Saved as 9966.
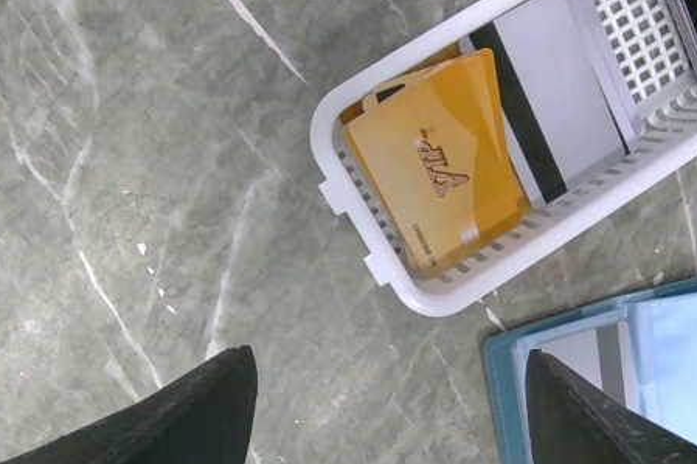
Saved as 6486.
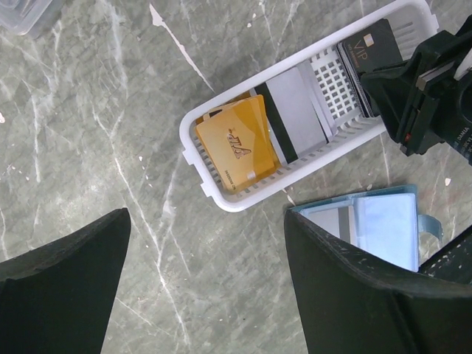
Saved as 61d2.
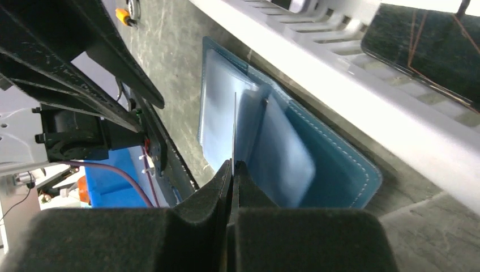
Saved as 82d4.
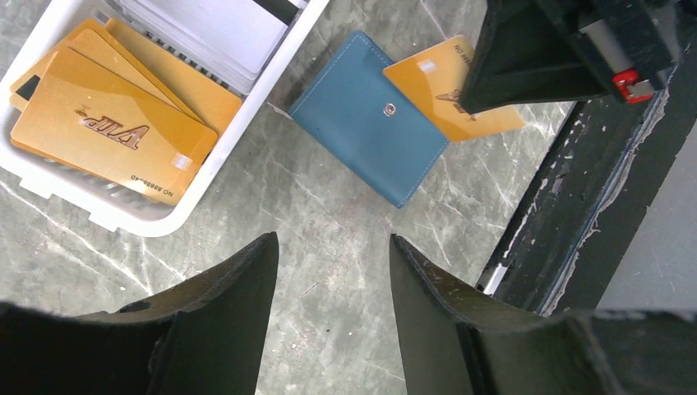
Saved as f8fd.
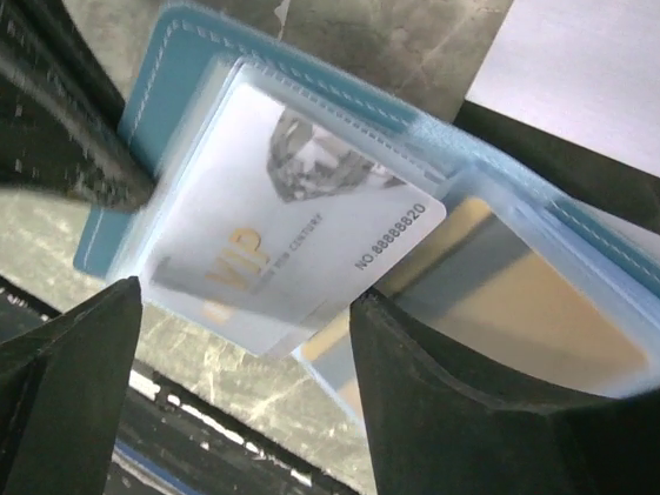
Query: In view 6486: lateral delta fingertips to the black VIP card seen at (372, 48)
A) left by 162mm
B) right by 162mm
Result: B) right by 162mm
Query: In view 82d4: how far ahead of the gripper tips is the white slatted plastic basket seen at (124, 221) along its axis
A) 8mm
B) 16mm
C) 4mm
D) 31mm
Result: D) 31mm
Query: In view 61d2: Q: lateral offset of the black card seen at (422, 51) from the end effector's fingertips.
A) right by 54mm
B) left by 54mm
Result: A) right by 54mm
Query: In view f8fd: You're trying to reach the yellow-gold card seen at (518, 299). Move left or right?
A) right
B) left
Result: A) right
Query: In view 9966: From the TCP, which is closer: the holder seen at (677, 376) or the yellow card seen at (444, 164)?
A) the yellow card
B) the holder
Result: A) the yellow card
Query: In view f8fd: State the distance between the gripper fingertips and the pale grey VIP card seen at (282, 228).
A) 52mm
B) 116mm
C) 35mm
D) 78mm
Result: C) 35mm
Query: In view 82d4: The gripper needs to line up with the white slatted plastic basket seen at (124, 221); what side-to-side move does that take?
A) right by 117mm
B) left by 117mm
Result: B) left by 117mm
